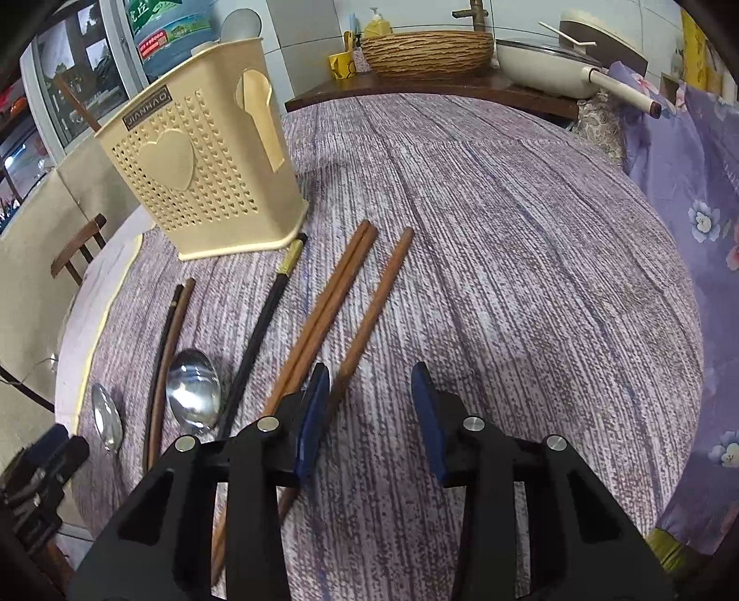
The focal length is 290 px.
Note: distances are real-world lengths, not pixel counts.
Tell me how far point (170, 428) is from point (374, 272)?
6.39 inches

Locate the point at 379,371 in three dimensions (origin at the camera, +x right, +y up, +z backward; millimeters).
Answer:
(5, -35, -134)

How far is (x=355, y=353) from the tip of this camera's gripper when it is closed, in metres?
0.017

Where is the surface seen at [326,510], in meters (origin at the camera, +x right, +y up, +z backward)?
(-0.019, -0.091, -0.096)

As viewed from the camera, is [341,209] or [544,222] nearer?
[544,222]

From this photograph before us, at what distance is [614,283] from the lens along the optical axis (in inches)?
5.24

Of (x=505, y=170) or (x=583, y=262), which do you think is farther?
(x=505, y=170)

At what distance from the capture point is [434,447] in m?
0.068

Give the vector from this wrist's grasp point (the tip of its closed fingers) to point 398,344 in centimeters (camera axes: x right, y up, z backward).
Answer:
(1.3, 1.4, -1.2)

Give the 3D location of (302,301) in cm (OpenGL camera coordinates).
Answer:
(-4.1, -0.2, -16.9)

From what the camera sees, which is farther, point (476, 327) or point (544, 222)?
point (544, 222)

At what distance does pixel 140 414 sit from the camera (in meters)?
0.134

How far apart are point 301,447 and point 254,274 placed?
15.2cm

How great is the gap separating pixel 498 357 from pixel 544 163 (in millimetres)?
230

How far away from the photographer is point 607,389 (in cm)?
10.1

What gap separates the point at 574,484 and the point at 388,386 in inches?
3.70

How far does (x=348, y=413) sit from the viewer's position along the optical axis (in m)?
0.123

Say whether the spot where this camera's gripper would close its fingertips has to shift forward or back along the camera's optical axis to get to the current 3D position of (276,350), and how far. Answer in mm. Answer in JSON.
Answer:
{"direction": "forward", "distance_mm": 21}

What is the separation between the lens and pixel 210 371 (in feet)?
0.422

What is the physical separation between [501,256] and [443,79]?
0.643 m

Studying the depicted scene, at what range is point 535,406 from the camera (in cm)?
10.8

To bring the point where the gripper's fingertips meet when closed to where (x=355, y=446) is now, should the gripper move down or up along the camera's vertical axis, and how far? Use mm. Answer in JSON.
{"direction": "down", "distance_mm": 29}

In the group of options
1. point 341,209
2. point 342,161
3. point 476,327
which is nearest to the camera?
point 476,327

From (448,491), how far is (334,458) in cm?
5.2

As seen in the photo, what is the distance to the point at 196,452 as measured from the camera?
5.6 cm

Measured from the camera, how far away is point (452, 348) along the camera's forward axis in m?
0.135

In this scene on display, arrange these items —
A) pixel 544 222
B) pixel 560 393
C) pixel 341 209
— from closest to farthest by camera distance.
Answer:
pixel 560 393
pixel 544 222
pixel 341 209
